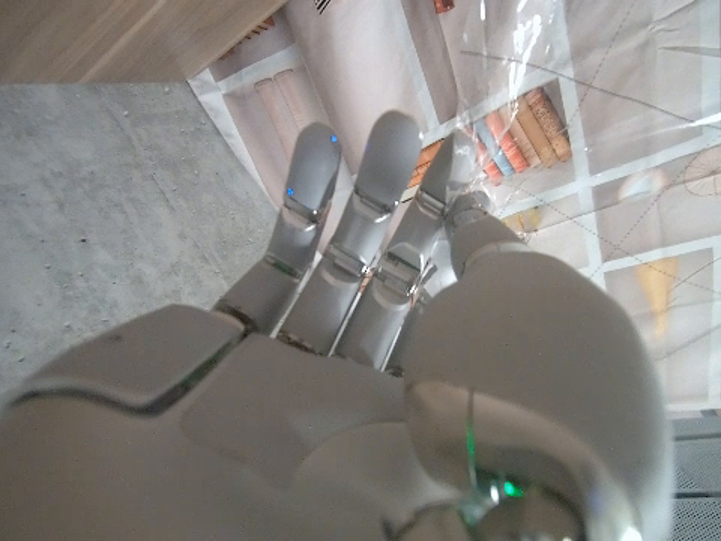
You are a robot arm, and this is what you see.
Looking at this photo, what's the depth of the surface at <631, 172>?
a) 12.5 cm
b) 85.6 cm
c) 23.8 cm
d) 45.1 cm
d
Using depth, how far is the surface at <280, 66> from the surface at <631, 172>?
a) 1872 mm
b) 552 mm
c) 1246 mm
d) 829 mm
b
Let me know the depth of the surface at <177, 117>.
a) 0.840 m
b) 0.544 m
b
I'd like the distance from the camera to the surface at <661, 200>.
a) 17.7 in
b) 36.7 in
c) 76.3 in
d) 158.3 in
a
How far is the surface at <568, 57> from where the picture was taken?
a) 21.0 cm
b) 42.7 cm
b
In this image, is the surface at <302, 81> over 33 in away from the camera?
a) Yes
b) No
b
